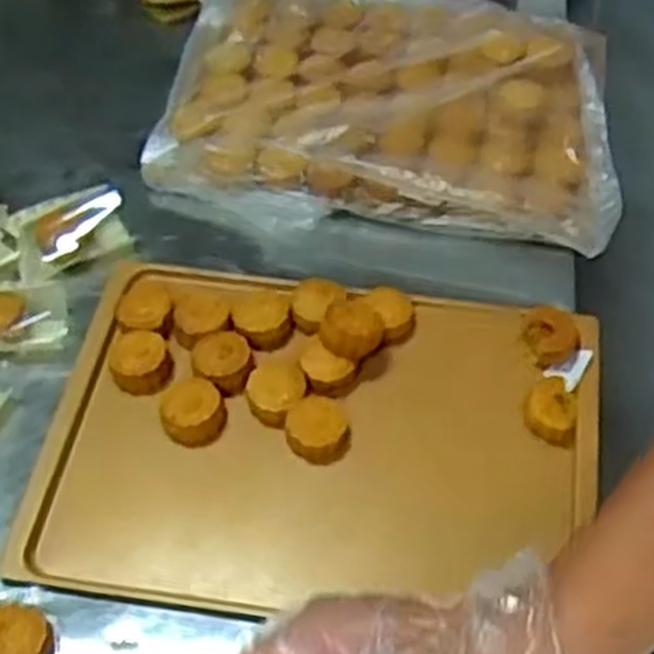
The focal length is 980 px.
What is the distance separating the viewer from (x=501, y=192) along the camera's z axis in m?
0.88

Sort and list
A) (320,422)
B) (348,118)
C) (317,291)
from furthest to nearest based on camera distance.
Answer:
1. (348,118)
2. (317,291)
3. (320,422)

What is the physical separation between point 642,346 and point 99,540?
1226 mm

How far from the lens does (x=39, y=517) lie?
0.75 m

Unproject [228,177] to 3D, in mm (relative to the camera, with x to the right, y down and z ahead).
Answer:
(-93, -141, 946)

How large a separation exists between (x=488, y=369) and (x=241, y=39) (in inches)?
18.63

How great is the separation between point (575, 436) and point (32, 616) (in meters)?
0.43

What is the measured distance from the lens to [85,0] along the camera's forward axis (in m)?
1.15

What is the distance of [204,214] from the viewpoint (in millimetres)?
966

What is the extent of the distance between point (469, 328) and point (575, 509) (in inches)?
7.06

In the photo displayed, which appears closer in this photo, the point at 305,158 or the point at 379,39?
the point at 305,158

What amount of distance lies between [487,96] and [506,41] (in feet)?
0.29

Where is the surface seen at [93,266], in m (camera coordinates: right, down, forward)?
(-0.212, -0.054, 0.911)

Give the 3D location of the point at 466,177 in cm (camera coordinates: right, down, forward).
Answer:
(12.4, -13.2, 87.6)

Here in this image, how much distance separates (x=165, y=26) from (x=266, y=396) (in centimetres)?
52.6

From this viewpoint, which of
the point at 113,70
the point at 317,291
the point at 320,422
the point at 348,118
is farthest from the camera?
the point at 113,70

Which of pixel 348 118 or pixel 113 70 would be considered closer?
pixel 348 118

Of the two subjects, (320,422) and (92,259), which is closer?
(320,422)

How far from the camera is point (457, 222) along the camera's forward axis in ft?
3.04

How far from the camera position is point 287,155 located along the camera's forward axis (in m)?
0.92

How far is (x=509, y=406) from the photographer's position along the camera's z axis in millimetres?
830

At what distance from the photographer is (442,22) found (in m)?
1.07

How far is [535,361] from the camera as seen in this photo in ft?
2.72
